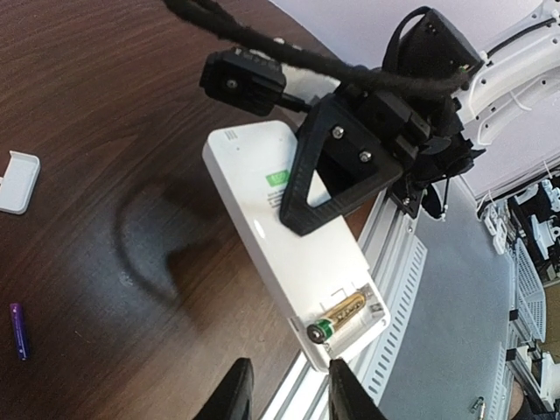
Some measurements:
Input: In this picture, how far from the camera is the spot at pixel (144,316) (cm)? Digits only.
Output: 21
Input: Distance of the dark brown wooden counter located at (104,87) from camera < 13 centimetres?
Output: no
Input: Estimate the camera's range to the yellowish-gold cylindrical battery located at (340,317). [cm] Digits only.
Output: 13
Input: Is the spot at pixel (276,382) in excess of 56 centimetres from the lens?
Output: no
